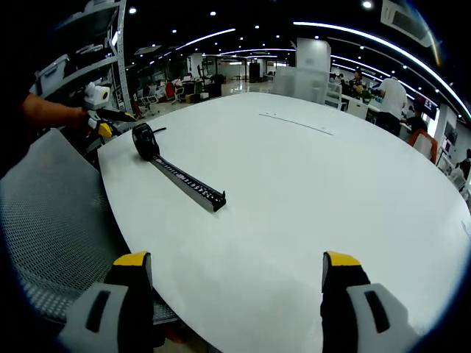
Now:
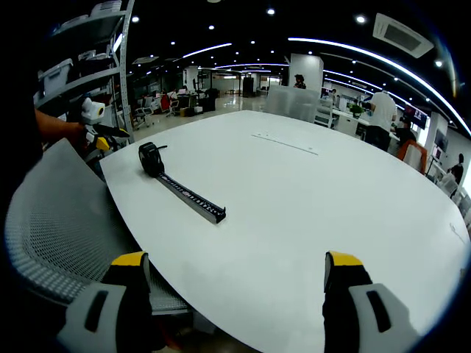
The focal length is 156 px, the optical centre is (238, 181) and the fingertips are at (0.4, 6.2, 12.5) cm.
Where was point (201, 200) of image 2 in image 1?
[196, 183]
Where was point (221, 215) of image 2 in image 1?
[220, 201]
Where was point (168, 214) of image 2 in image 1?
[159, 201]
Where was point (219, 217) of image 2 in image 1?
[218, 204]
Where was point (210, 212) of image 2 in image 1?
[206, 198]
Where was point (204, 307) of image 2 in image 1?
[195, 311]
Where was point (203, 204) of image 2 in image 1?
[199, 188]
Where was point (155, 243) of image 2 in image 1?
[142, 236]
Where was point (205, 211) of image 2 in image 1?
[201, 197]
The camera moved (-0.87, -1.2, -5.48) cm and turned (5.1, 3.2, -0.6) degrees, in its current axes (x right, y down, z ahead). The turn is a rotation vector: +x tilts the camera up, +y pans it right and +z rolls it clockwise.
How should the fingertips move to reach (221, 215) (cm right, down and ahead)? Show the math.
Match in image 1: (220, 201)
Lens distortion: small
With the camera's turn undone = (220, 201) rotated by (-5.1, -3.2, 0.6) degrees = (210, 215)
Parallax in x = 210 - 221 = -11 px
Pixels from centre = 210 - 238 = -28 px
Depth = (focal length * move right - pixels from centre * move ahead) / parallax = (156 * (-0.87) - (-28) * (-5.48)) / (-11) = (-135.72 - 153.44) / (-11) = -289.16 / (-11) = 26.3 cm
Right of the camera ≈ -2.8 cm
Down from the camera ≈ 5.9 cm
Offset = (right, down, depth) - fingertips = (-2.8, 5.9, 26.3) - (0.4, 6.2, 12.5) = (-3.2, -0.3, 13.8) cm
Between the fingers? no
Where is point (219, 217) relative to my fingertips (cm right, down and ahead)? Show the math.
Match in image 1: (218, 204)
Lens distortion: small
With the camera's turn undone = (218, 204) rotated by (-5.1, -3.2, 0.6) degrees = (208, 218)
Parallax in x = 208 - 219 = -11 px
Pixels from centre = 208 - 238 = -30 px
Depth = (focal length * move right - pixels from centre * move ahead) / parallax = (156 * (-0.87) - (-30) * (-5.48)) / (-11) = (-135.72 - 164.4) / (-11) = -300.12 / (-11) = 27.3 cm
Right of the camera ≈ -3.4 cm
Down from the camera ≈ 6.6 cm
Offset = (right, down, depth) - fingertips = (-3.4, 6.6, 27.3) - (0.4, 6.2, 12.5) = (-3.8, 0.4, 14.8) cm
Between the fingers? no
